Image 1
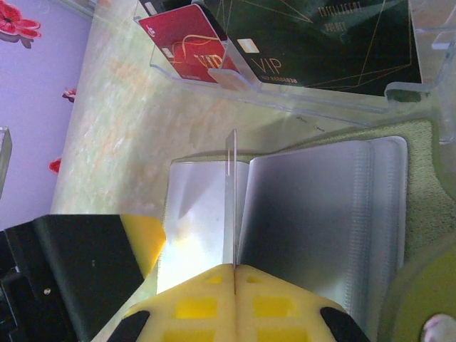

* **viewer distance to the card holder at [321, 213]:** 10 cm.
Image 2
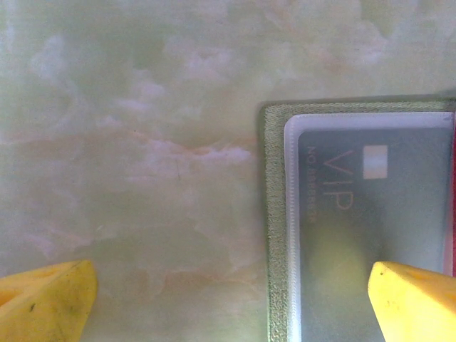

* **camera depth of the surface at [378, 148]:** 10 cm.
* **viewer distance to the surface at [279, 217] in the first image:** 11 cm.
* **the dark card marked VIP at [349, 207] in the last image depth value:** 10 cm.
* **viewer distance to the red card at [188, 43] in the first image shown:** 17 cm.
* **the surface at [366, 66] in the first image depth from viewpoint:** 10 cm.
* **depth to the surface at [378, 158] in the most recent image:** 10 cm.
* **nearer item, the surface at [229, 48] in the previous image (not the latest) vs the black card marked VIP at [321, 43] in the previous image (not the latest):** The black card marked VIP at [321, 43] in the previous image (not the latest).
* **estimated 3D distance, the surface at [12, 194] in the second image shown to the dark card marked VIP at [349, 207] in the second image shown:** 11 cm.
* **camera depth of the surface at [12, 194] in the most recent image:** 9 cm.
